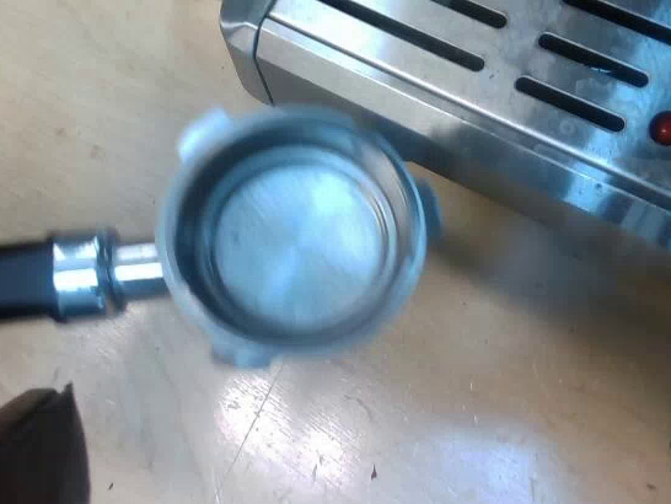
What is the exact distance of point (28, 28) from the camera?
0.362 metres

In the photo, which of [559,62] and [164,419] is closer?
[559,62]

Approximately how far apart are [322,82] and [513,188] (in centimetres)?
7.6

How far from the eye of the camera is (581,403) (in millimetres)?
279

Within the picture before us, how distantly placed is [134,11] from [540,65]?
7.74 inches

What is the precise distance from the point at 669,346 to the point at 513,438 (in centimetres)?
6.7

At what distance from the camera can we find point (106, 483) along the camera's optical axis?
329 millimetres

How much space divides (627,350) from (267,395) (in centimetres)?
14.3

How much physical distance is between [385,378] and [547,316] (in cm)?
6.8

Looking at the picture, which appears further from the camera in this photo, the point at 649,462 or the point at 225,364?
the point at 225,364

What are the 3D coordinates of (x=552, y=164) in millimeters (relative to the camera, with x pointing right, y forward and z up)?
(69, 237, 28)

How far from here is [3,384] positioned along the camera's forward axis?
13.68 inches

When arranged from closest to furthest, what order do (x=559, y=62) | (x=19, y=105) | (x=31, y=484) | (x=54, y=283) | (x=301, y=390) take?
1. (x=31, y=484)
2. (x=54, y=283)
3. (x=559, y=62)
4. (x=301, y=390)
5. (x=19, y=105)

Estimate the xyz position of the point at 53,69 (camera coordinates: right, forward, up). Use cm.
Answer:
(-13.1, 35.6, 8.5)

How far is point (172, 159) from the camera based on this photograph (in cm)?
33.6

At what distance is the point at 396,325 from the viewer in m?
0.301

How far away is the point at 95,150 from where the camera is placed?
0.346m

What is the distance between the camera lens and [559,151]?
236 mm

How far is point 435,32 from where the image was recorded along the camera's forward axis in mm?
250

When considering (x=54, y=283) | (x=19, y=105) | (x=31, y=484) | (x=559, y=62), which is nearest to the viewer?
(x=31, y=484)

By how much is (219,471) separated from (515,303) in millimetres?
140

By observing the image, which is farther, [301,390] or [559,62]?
[301,390]

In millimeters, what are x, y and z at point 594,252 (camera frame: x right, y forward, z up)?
(96, 276, 0)
